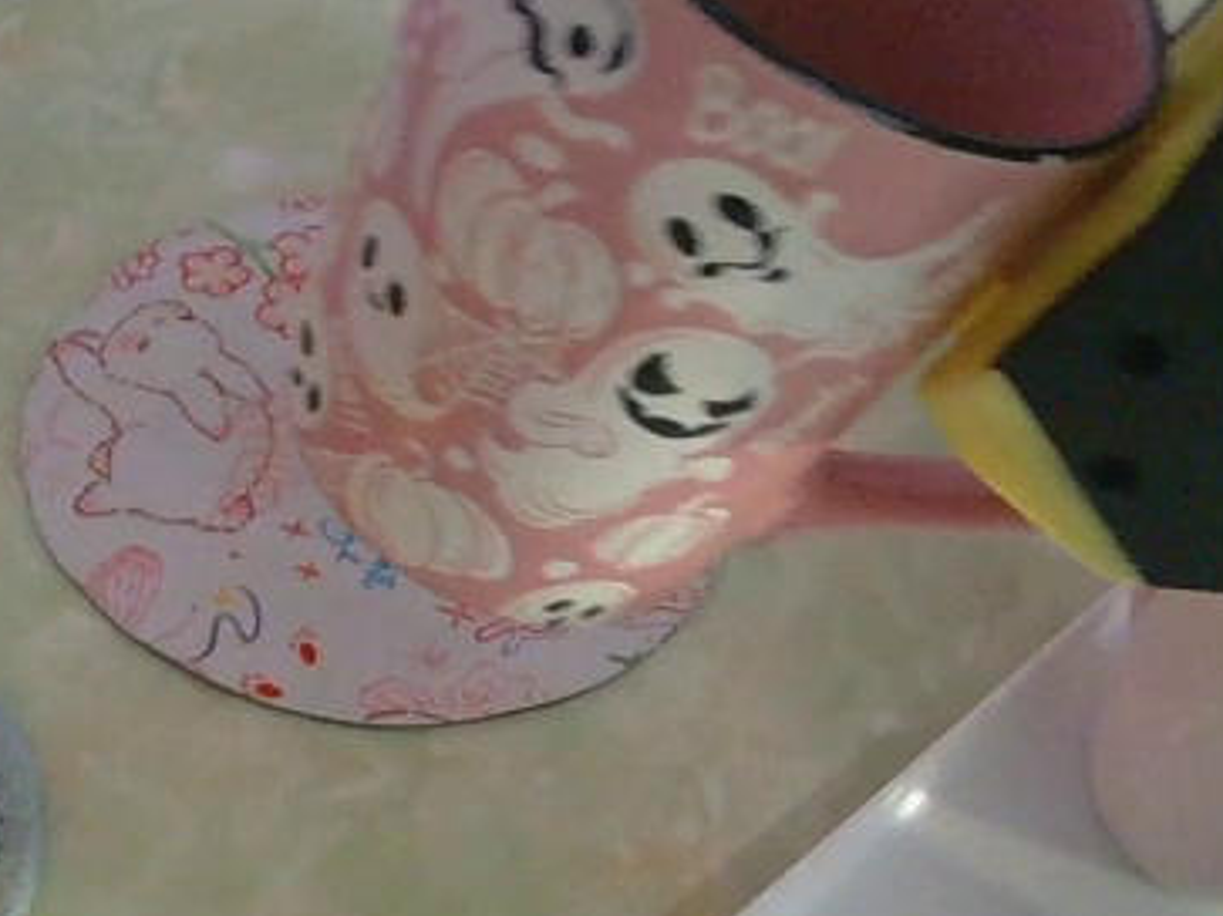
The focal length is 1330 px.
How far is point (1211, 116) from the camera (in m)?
0.134
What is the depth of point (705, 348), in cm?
15.6
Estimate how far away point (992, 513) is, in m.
0.195
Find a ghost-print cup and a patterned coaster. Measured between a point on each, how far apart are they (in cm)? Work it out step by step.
Ghost-print cup: pixel (763, 52), depth ≈ 12.7 cm
Patterned coaster: pixel (180, 506), depth ≈ 32.4 cm
Difference across the image ≈ 11.4 cm
Depth difference = 32.4 - 12.7 = 19.7 cm
Straight-line distance = sqrt(difference across the image^2 + depth difference^2) = sqrt(11.4^2 + 19.7^2) = 22.8 cm
